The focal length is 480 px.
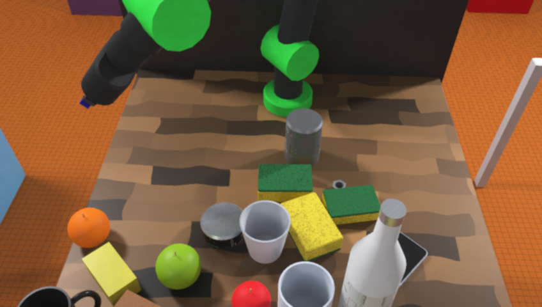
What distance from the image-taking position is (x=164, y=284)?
2.631 ft

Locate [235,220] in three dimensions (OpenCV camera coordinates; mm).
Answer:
(-65, 124, 888)

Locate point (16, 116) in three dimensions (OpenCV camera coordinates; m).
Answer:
(-1.254, -0.184, 2.390)

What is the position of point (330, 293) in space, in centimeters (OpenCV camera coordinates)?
(9.1, 21.4, 73.8)

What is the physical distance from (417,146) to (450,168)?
86mm

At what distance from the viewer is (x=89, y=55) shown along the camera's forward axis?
2741 mm

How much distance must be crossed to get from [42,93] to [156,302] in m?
2.047

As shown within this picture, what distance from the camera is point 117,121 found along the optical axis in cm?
236.5

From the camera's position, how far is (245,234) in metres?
0.805

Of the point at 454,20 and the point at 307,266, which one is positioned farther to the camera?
the point at 454,20

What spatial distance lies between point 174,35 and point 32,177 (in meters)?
1.736

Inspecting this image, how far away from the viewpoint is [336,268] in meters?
0.861

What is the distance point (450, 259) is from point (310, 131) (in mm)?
348

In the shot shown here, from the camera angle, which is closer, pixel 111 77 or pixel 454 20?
pixel 111 77

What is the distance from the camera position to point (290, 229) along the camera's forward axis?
0.892 m

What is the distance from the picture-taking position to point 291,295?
0.812 metres

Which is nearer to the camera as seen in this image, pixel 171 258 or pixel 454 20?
pixel 171 258

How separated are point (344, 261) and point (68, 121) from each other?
1.897 m

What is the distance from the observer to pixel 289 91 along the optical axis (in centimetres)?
110.8

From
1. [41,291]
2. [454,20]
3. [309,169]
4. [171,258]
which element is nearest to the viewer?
[41,291]

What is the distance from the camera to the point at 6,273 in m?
1.795

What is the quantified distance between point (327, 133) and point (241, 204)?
0.275 metres

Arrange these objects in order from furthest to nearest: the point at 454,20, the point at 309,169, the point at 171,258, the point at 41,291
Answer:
1. the point at 454,20
2. the point at 309,169
3. the point at 171,258
4. the point at 41,291
